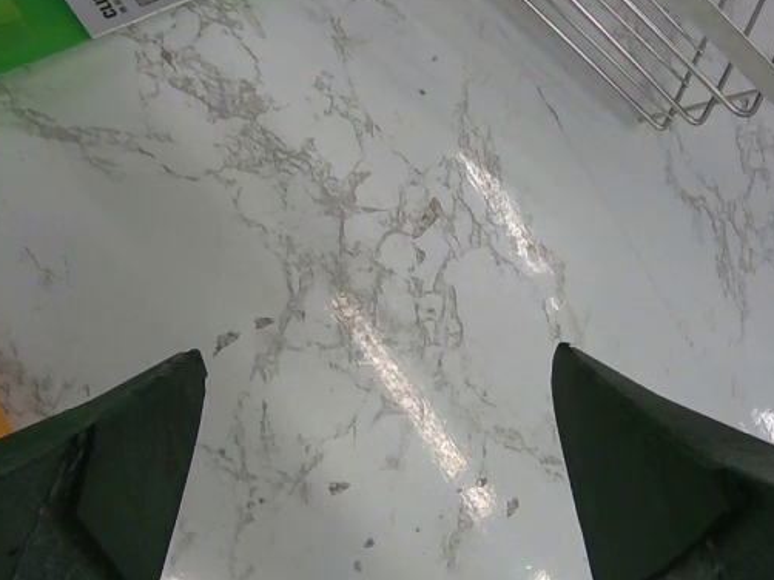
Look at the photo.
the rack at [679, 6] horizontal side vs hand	Right
